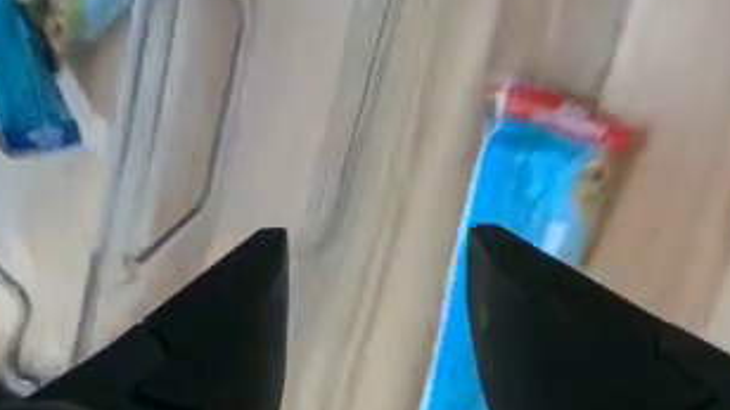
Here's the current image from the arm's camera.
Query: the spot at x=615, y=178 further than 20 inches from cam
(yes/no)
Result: no
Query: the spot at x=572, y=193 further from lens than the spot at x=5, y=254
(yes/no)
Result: no
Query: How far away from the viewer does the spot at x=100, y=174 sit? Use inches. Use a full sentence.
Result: The distance from the camera to the spot at x=100, y=174 comes out to 13.5 inches.
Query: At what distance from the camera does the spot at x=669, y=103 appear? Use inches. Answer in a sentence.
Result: The distance from the camera to the spot at x=669, y=103 is 7.8 inches.
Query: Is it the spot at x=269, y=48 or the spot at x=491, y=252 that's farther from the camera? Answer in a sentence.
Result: Of the spot at x=269, y=48 and the spot at x=491, y=252, the camera is farther from the spot at x=269, y=48.
